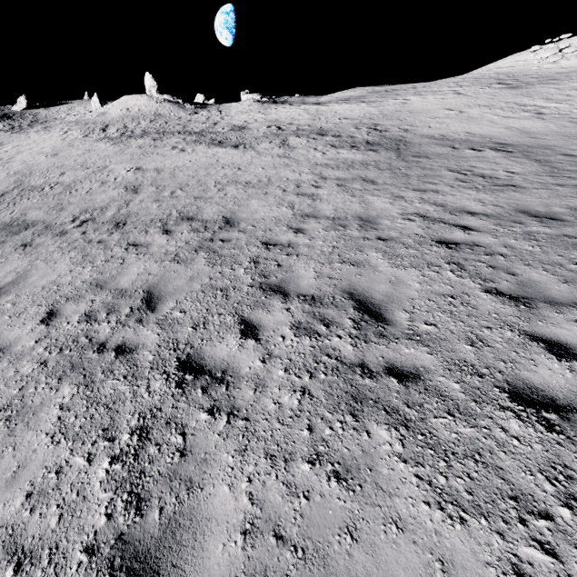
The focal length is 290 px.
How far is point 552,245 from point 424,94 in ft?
103

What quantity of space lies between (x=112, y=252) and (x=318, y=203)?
6.37 m

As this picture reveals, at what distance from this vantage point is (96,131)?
105 feet

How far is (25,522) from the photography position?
265 centimetres

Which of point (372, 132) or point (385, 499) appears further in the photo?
point (372, 132)

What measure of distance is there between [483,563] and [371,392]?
5.22 feet

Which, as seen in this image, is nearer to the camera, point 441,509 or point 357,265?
point 441,509

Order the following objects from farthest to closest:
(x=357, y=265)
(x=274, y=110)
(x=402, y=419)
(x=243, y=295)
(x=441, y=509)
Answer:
(x=274, y=110) > (x=357, y=265) > (x=243, y=295) > (x=402, y=419) > (x=441, y=509)

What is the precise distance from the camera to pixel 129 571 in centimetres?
228

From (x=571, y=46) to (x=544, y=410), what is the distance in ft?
159

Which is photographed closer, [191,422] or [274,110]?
[191,422]

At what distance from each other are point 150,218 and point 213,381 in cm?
840

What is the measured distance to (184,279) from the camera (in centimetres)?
628

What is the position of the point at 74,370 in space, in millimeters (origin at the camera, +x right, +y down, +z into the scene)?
(-3175, 1210, 4307)

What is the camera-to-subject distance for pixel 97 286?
21.2ft

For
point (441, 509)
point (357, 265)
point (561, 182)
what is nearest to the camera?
point (441, 509)

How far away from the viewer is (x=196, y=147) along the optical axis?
1985 cm

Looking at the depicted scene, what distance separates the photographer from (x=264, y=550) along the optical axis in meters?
2.29

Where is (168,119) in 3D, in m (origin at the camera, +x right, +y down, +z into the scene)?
(-14.37, -20.24, 34.86)

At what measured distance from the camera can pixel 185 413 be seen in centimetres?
345

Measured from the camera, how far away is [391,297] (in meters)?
4.94

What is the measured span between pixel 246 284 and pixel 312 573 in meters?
4.40

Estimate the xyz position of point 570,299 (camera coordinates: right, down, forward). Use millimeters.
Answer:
(4275, 165, 4408)
